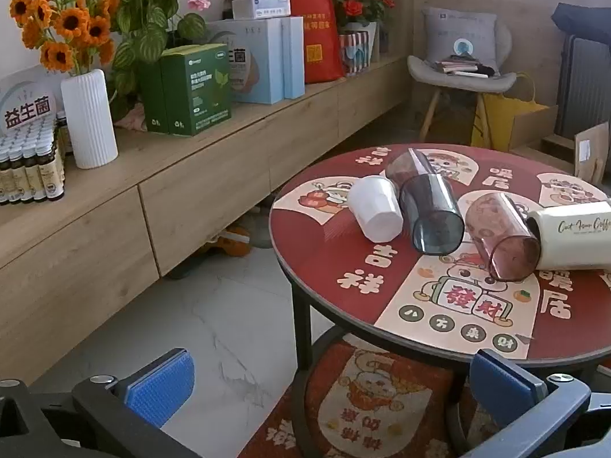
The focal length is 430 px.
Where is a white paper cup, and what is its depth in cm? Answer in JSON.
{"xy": [373, 205], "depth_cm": 50.0}
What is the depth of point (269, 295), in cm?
114.1
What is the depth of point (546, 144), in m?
1.667
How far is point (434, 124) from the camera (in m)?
1.932
